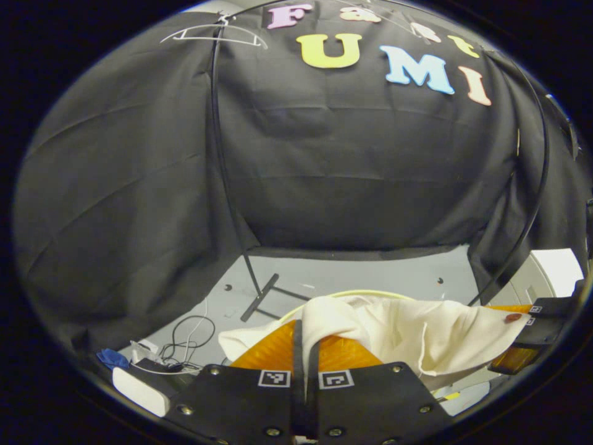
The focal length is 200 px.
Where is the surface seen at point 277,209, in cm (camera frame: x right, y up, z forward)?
(-9.0, 7.2, 93.9)

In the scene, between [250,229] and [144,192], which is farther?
[250,229]

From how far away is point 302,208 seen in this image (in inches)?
35.99

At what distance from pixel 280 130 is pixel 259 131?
0.088 m

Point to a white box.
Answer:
[139,390]

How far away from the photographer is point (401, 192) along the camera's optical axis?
774mm

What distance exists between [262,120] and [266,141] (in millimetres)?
103

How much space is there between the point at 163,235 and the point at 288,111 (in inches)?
30.52

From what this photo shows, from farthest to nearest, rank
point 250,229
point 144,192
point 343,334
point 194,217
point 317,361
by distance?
1. point 250,229
2. point 194,217
3. point 144,192
4. point 343,334
5. point 317,361

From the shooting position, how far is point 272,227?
1024 mm

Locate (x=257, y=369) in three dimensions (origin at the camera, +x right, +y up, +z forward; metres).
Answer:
(-0.020, -0.081, 0.070)

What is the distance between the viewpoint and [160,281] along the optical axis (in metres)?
0.726

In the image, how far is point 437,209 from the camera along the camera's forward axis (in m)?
0.795

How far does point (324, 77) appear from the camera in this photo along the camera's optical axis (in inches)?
21.03

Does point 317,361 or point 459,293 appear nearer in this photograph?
point 317,361

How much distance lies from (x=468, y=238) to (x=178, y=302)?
67.06 inches

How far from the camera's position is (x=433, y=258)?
0.895 meters

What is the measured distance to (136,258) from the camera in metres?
0.617
